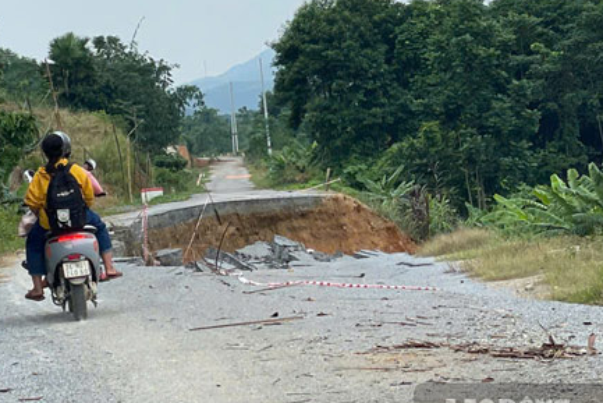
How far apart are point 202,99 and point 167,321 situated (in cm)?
6456

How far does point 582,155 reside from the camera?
44155 mm

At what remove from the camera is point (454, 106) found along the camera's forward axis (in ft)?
146

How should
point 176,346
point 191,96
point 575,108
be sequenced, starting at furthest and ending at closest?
point 191,96
point 575,108
point 176,346

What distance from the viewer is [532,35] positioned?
46073mm

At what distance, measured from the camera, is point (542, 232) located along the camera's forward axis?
723 inches

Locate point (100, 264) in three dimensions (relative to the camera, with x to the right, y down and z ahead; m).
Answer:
(-1.93, 0.60, 9.97)

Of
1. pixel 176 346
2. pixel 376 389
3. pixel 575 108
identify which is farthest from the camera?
pixel 575 108

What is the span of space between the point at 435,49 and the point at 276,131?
1301 inches

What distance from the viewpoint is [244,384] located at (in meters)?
6.62

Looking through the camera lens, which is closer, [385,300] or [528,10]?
[385,300]

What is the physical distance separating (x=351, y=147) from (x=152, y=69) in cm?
1307

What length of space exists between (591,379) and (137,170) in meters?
33.2

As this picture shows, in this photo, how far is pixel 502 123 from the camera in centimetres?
4243

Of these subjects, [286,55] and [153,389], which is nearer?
[153,389]

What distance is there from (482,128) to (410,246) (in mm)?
15673

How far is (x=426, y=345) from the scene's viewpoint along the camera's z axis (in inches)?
303

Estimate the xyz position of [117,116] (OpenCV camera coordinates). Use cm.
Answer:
(-784, -363, 4417)

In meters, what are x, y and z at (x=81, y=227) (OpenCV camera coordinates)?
(-2.08, 0.25, 9.77)

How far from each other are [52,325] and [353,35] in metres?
40.6

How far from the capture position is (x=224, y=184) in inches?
2064

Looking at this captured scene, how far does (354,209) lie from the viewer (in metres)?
29.9

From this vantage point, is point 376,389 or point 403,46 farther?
point 403,46
